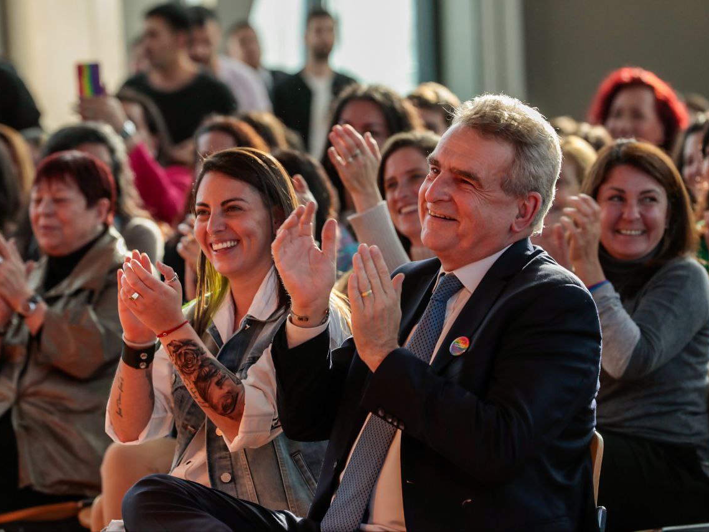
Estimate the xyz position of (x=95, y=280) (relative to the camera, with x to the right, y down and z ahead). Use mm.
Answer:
(-801, 45, 6504)

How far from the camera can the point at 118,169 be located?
7879 millimetres

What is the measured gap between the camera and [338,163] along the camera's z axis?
5.72m

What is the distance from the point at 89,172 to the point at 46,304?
1.57 feet

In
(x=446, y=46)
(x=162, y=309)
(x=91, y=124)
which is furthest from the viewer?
(x=446, y=46)

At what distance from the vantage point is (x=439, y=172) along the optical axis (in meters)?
3.94

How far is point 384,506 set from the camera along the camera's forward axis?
3.78 metres

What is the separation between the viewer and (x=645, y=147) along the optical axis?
5.86 metres

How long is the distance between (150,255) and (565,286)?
361 centimetres

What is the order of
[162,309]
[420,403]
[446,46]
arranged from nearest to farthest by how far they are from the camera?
1. [420,403]
2. [162,309]
3. [446,46]

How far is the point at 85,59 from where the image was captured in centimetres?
1609

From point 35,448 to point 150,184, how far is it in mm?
2662

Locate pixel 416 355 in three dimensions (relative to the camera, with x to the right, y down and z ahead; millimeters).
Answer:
(109, 158, 3715)

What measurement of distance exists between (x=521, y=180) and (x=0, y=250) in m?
2.89

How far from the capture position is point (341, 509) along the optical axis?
3.82 meters

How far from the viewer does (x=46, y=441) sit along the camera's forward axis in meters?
6.54

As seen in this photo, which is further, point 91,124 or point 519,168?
point 91,124

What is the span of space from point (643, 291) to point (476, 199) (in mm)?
1910

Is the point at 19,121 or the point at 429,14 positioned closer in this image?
the point at 19,121

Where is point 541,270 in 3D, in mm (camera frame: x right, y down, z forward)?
(332, 8, 3734)

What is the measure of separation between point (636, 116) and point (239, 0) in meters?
10.3

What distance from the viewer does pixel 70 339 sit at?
6.35 m

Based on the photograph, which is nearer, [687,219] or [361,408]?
[361,408]
